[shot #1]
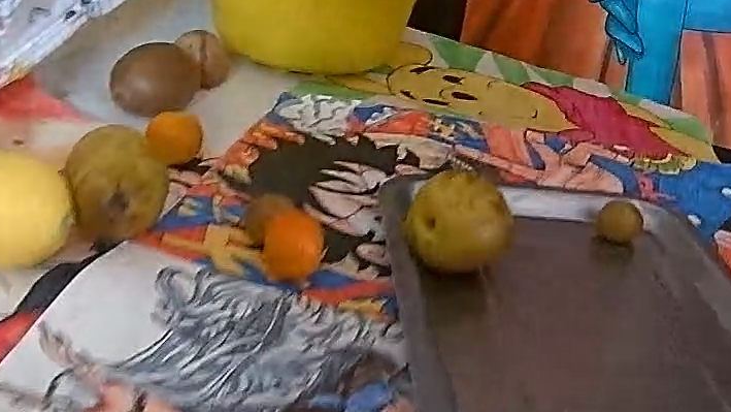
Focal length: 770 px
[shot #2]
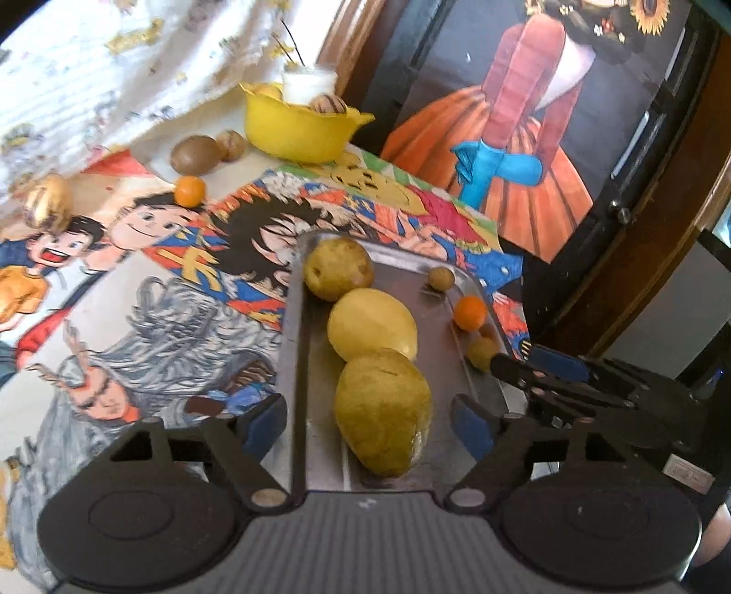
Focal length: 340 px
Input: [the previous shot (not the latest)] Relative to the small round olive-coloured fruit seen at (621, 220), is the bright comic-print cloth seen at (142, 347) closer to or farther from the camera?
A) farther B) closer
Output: B
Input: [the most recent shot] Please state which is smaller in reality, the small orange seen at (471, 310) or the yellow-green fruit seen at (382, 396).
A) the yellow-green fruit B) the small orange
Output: B
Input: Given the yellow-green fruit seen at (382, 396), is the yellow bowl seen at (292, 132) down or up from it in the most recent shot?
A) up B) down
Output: A
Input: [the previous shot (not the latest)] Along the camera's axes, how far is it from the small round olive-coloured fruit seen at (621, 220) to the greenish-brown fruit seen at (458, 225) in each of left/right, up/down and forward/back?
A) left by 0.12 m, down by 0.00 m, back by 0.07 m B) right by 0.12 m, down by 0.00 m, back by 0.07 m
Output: A
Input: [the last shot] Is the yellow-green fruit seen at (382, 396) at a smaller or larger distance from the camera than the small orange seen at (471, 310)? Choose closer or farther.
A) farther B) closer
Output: B
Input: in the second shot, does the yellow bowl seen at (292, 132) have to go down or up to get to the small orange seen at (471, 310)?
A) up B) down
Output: B
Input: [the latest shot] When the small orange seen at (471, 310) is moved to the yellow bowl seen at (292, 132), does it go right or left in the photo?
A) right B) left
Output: B
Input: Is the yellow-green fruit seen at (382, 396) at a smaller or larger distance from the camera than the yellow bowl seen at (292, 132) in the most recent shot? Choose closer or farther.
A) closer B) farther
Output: A
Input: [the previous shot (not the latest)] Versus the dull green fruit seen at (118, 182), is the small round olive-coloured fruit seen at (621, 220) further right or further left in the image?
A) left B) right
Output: B
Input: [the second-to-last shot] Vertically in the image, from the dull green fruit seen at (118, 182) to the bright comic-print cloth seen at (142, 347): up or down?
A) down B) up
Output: A
